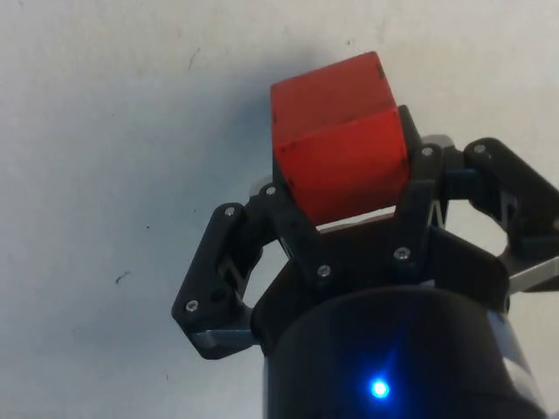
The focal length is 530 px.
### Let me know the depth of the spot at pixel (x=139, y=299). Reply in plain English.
The estimated depth of the spot at pixel (x=139, y=299) from the camera is 39.6 centimetres.

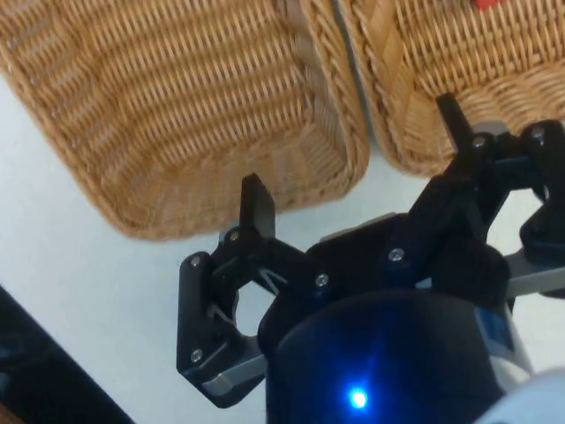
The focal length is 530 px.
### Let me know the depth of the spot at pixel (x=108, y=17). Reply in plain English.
The estimated depth of the spot at pixel (x=108, y=17) from the camera is 35.8 centimetres.

